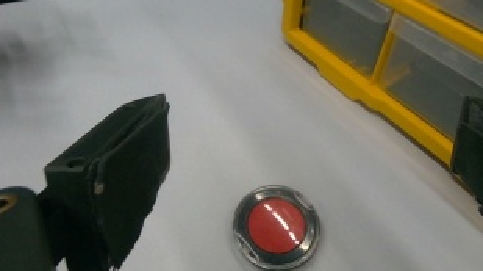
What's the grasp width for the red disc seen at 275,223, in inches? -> approx. 1.6in
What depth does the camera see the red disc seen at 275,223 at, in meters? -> approx. 0.239m
